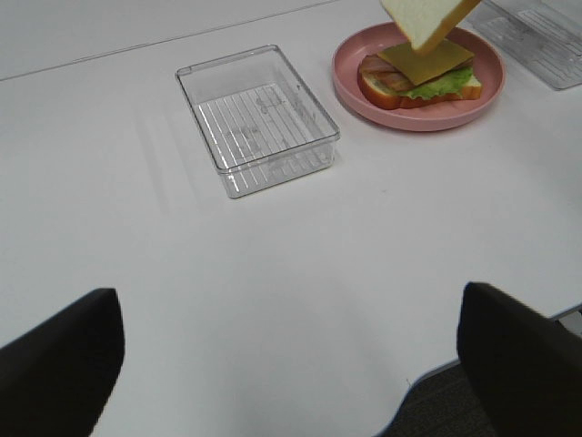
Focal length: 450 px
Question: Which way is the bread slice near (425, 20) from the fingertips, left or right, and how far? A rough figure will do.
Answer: Right 6 inches

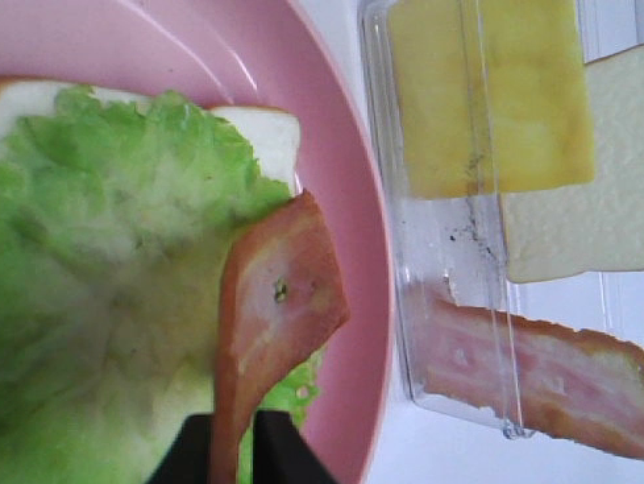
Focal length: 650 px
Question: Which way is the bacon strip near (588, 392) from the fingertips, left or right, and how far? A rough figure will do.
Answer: Right 5 inches

